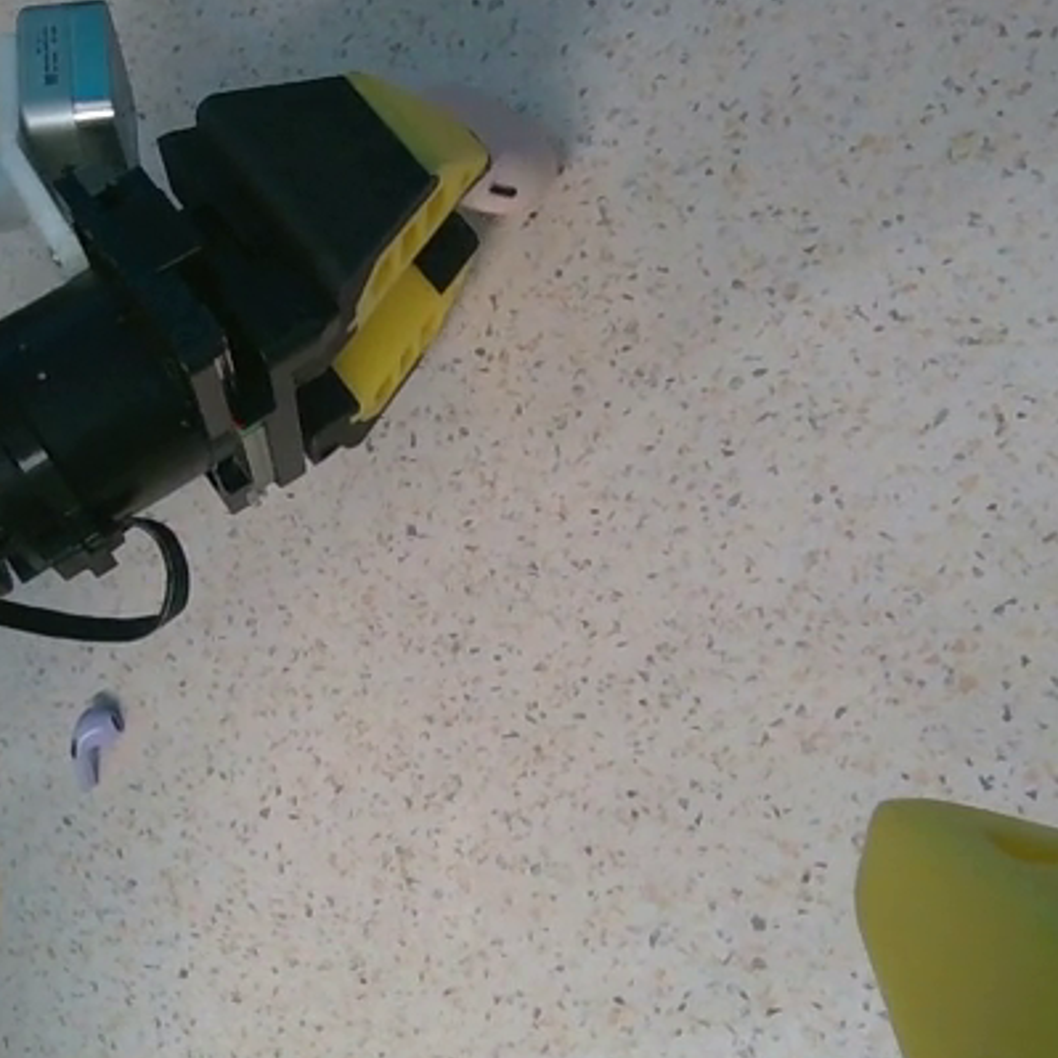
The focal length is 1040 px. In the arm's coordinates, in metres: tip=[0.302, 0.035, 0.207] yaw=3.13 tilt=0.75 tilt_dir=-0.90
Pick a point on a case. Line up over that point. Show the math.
Case: pixel (521, 163)
Where the gripper would land: (816, 666)
Offset right in the picture ≈ -0.070 m
Offset up in the picture ≈ 0.139 m
Picture right, in the arm's axes = (cos(yaw), sin(yaw)) = (cos(3.13), sin(3.13)) = (-1.000, 0.012)
Picture up, in the arm's axes = (-sin(yaw), cos(yaw)) = (-0.012, -1.000)
Move = offset right · picture right + offset up · picture up = -0.070 · (-1.000, 0.012) + 0.139 · (-0.012, -1.000) = (0.068, -0.140) m
Goal = tip + move = (0.302, 0.035) + (0.068, -0.140) = (0.370, -0.105) m
Distance to move = √(0.068² + (-0.140)²) = 0.156 m
Already lined up (within 0.02 m)? 0.156 ≥ 0.02, so no
